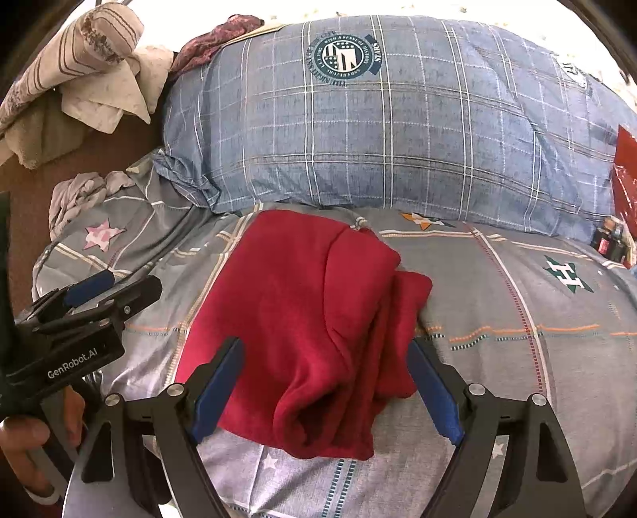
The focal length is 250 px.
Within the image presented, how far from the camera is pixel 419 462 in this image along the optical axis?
13.8 centimetres

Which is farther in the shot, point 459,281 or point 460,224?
point 460,224

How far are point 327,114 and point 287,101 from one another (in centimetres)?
9.4

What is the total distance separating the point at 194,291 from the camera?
328mm

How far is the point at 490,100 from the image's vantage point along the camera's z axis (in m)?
0.29

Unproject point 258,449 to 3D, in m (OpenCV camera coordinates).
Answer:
(-0.052, 0.148, 0.160)

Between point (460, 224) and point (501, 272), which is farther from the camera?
point (460, 224)

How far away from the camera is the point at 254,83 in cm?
41.4

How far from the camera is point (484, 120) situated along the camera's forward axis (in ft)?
1.04

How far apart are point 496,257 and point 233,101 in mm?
609

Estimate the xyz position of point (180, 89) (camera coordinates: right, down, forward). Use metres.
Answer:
(-0.386, -0.499, 0.448)

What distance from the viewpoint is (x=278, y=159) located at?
0.46 metres

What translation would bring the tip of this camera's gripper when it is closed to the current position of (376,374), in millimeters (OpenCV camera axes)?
(41, 43, 47)

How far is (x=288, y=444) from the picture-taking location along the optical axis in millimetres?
124

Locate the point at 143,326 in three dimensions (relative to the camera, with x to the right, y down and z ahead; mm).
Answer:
(-264, 81, 286)

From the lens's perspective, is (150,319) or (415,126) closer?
(150,319)

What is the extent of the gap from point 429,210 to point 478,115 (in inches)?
8.80

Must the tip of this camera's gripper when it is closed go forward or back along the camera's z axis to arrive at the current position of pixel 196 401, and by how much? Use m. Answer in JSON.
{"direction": "back", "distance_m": 0.064}

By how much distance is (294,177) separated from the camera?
0.47 metres

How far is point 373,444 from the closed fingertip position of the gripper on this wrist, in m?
0.11

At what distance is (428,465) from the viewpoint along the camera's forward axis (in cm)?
13.4

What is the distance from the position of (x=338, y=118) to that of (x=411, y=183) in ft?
0.61

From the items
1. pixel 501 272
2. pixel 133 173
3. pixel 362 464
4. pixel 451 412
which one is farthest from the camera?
pixel 133 173

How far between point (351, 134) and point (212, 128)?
341 mm

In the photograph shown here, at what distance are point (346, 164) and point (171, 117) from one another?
50.6 cm

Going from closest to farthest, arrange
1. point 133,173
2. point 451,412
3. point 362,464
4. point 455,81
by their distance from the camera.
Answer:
point 451,412, point 362,464, point 455,81, point 133,173

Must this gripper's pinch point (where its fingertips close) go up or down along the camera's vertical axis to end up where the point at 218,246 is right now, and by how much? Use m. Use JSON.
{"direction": "up", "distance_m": 0.080}
